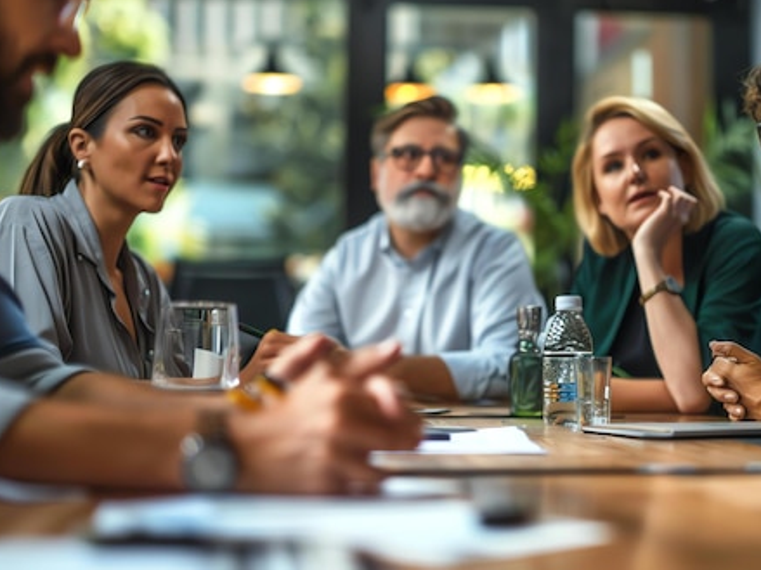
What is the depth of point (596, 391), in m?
2.201
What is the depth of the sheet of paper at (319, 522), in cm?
96.0
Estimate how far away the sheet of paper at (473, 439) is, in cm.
172.9
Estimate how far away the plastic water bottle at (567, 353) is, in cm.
242.6
